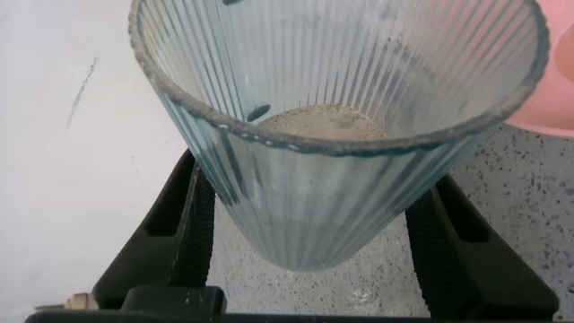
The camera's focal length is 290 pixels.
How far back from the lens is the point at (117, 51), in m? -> 0.242 metres
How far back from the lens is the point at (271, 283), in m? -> 0.342 metres
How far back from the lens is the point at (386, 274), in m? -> 0.243 metres
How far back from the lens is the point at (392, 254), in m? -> 0.244 metres
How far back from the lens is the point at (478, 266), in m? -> 0.071 metres
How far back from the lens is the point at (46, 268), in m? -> 0.678 metres
